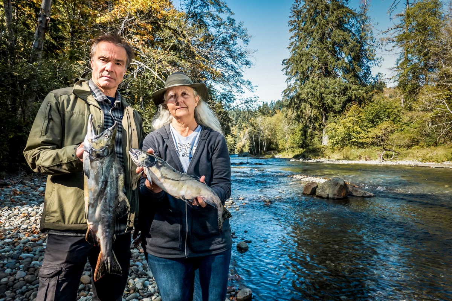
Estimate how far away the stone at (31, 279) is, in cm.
370.8
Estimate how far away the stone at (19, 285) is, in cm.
355.5
